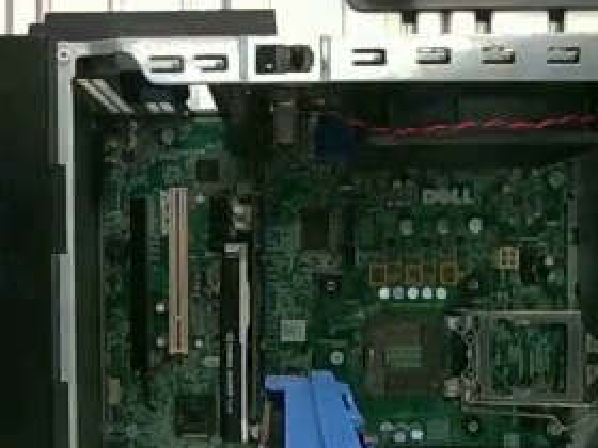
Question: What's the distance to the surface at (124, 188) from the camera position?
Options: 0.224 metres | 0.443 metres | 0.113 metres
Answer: 0.443 metres

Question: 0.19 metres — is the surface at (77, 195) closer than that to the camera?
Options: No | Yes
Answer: No

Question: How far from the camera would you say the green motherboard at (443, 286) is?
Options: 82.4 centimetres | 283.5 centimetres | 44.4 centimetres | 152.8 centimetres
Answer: 44.4 centimetres

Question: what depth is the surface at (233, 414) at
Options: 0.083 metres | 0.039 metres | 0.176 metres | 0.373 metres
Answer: 0.373 metres

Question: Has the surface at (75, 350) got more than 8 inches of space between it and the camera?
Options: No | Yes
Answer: Yes

